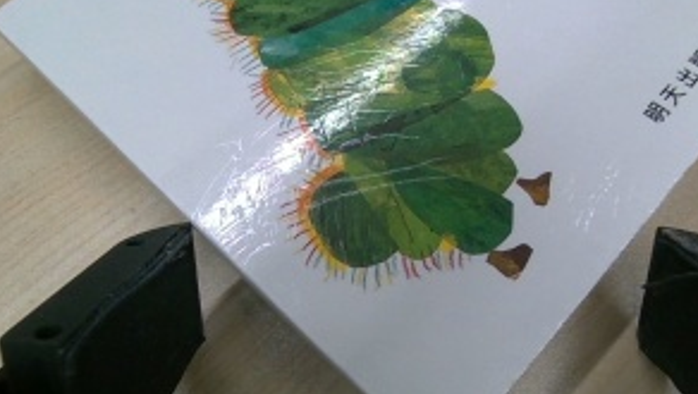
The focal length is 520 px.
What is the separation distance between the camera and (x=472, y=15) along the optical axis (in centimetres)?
10.2

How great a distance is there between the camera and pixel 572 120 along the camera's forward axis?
0.303ft

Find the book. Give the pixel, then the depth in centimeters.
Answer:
(433, 180), 9.0 centimeters

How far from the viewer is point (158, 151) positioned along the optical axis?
93mm

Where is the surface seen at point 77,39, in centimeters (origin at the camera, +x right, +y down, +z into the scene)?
(-5.2, -3.0, 10.4)

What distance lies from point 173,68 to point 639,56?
0.088 metres

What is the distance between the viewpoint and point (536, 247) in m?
0.084

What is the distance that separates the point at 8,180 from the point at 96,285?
0.068 metres

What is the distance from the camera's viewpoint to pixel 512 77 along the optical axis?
0.096 m

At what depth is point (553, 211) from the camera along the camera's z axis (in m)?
0.086

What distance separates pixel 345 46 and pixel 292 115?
0.018m

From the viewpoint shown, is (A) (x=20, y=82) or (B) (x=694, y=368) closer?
(B) (x=694, y=368)

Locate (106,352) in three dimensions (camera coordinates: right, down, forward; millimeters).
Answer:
(-29, 19, 63)

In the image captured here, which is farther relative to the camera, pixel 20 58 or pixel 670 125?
pixel 20 58

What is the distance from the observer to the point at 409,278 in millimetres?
83

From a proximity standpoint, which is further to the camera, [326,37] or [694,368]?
[326,37]

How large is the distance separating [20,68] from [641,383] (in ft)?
0.513

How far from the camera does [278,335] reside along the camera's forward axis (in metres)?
0.099
